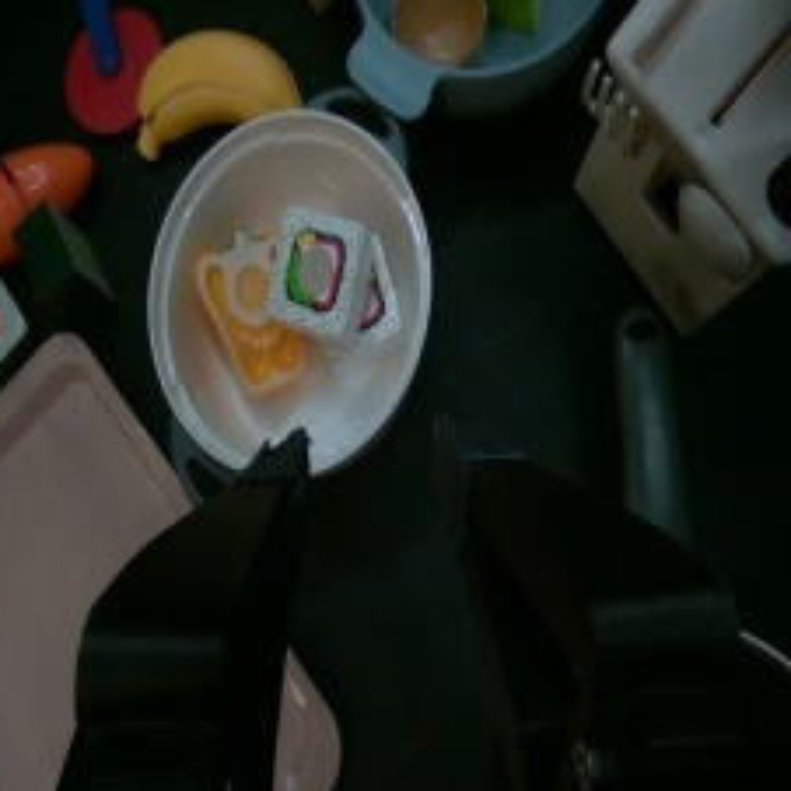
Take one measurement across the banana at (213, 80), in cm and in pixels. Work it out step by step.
Actual size: about 8.8 cm
Opposite edges: (138, 108), (279, 57)
Apparent size = sqrt((279 - 138)^2 + (108 - 57)^2) = 150 px
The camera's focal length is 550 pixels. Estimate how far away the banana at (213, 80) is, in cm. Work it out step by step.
Distance from the camera = focal length * actual size / apparent size = 550 * 8.8 / 150 = 32.3 cm
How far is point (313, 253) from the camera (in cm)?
24.9
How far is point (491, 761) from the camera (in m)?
0.25
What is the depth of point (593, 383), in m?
0.27
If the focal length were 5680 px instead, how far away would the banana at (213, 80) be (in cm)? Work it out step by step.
Distance from the camera = focal length * actual size / apparent size = 5680 * 8.8 / 150 = 333.2 cm
